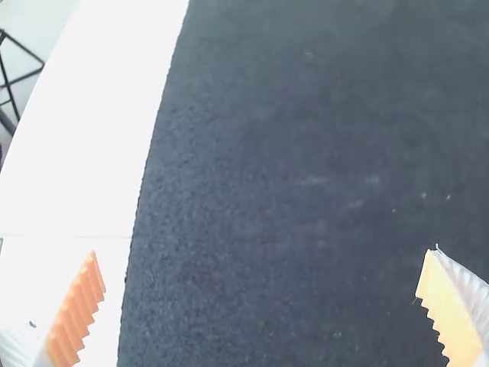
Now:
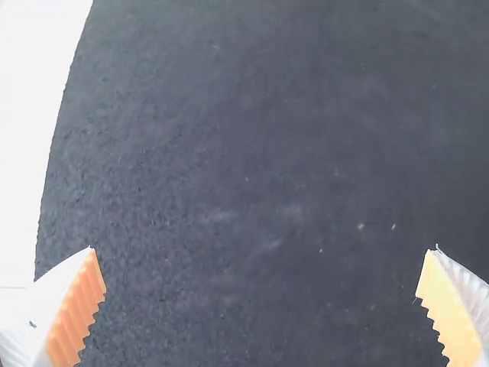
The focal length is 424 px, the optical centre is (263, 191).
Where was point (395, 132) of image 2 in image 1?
[448, 129]
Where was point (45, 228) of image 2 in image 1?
[151, 184]
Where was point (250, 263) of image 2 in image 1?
[338, 217]
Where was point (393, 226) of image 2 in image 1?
[448, 197]
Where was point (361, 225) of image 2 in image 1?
[424, 195]
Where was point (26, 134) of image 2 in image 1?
[127, 108]
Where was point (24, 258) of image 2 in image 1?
[123, 211]
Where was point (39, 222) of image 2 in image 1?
[145, 178]
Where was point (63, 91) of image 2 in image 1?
[167, 75]
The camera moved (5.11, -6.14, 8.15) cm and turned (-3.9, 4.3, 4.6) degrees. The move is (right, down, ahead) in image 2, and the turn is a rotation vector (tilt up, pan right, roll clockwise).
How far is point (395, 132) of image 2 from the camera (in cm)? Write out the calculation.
Match in image 1: (448, 129)
Lens distortion: too large to triangulate
Estimated depth ≈ 34.9 cm
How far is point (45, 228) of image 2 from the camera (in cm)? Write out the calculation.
Match in image 1: (151, 184)
Lens distortion: too large to triangulate
Estimated depth ≈ 34.5 cm
